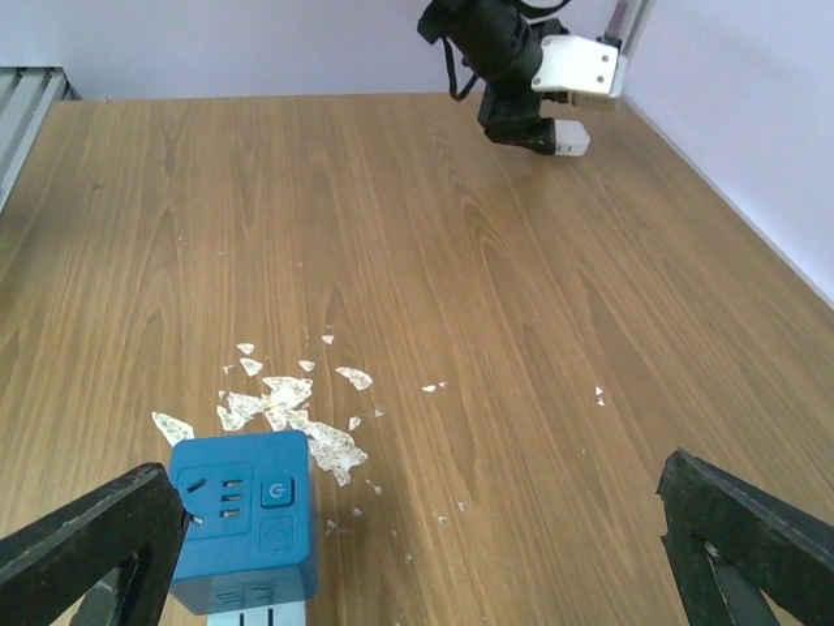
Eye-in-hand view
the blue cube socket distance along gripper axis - 8.9 cm.
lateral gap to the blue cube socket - Left 7.4 cm.
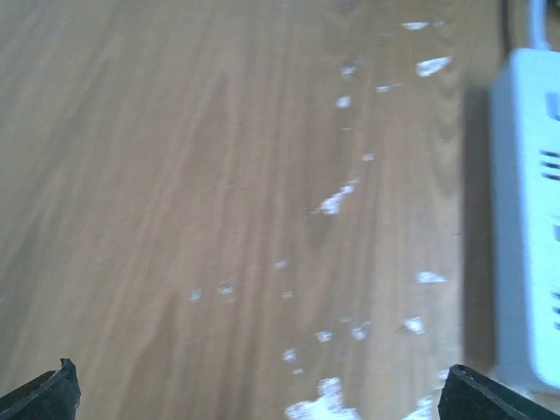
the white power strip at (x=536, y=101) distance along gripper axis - 13.7 cm.
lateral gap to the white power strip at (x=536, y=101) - Right 13.9 cm.
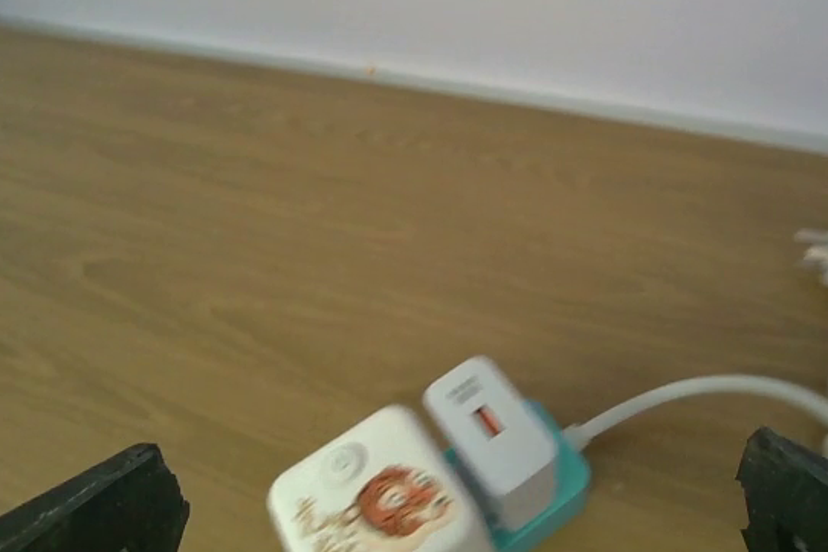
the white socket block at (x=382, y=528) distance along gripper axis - 5.9 cm.
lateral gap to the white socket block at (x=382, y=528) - Left 2.4 cm.
